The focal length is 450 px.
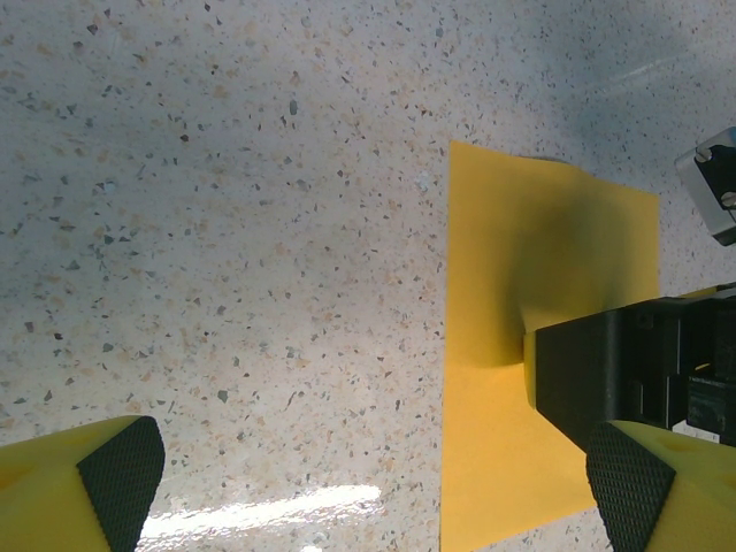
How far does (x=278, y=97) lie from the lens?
16.2cm

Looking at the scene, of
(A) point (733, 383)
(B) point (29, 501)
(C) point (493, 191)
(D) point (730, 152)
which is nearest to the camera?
(B) point (29, 501)

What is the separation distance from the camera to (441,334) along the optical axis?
0.201 metres

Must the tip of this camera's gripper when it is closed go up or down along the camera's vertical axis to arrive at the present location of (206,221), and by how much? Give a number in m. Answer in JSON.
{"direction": "up", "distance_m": 0.052}

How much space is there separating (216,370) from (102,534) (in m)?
0.076

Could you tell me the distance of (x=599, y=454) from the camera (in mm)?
88

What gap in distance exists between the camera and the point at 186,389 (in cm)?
14.5

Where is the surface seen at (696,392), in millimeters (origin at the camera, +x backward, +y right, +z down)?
(-153, 114, 41)

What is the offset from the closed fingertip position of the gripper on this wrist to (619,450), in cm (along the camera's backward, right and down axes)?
(1.2, 4.5, -0.2)

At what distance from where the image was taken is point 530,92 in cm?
23.4

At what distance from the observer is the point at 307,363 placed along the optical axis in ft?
0.548

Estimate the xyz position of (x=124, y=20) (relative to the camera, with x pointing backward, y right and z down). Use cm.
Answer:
(-13.6, -7.5, -7.8)

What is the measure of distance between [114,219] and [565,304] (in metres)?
0.221

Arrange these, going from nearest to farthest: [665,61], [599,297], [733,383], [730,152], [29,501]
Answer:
[29,501]
[733,383]
[730,152]
[599,297]
[665,61]

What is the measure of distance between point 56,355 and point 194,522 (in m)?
0.069

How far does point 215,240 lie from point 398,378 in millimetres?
93

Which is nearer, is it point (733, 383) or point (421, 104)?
point (733, 383)

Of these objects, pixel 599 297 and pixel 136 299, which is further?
pixel 599 297

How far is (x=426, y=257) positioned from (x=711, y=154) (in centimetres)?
11.5

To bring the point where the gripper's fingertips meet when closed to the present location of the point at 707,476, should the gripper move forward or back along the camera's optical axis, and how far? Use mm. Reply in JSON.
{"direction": "back", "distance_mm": 28}

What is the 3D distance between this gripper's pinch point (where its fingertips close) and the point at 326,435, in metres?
0.084

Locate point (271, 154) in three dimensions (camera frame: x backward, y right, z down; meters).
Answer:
(-0.160, -0.034, -0.043)

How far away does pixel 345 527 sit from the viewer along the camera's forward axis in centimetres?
17.5

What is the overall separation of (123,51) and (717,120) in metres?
0.415

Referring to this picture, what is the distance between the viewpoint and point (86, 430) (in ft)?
0.266

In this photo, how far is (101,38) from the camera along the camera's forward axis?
13.3cm

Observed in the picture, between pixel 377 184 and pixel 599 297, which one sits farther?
pixel 599 297
